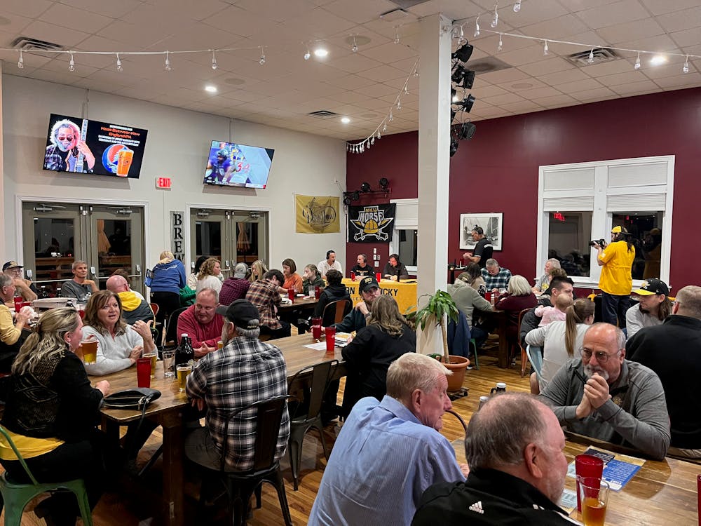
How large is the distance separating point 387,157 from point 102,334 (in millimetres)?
8590

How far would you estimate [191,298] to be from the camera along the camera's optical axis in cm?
735

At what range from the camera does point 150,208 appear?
859 centimetres

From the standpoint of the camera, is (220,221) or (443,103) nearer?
(443,103)

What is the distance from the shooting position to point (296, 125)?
10305 mm

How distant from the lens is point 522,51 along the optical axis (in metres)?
6.07

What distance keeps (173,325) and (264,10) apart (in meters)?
3.57

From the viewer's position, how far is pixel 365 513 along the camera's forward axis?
5.48ft

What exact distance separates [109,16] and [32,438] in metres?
4.29

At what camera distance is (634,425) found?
2.20 meters

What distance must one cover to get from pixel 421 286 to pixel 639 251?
4.78 meters

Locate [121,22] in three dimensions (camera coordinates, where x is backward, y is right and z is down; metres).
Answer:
(-5.27, -2.33, -2.45)

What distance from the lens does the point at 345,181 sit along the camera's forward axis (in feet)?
39.4

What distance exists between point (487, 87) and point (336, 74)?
223 centimetres

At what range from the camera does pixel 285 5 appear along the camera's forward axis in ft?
16.0

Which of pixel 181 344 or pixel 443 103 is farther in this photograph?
pixel 443 103

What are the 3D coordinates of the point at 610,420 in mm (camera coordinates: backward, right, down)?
(-2248, 1129, 684)

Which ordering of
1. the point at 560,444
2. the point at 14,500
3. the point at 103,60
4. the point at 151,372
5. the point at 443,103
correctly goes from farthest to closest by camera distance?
the point at 103,60
the point at 443,103
the point at 151,372
the point at 14,500
the point at 560,444

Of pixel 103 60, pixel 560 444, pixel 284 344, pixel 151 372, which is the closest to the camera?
pixel 560 444

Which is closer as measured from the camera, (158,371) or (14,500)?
(14,500)

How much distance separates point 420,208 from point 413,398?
3716 mm

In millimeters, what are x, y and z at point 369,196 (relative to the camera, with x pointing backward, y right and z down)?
(-11586, 432, -1500)

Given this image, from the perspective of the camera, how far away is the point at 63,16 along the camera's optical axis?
16.8ft
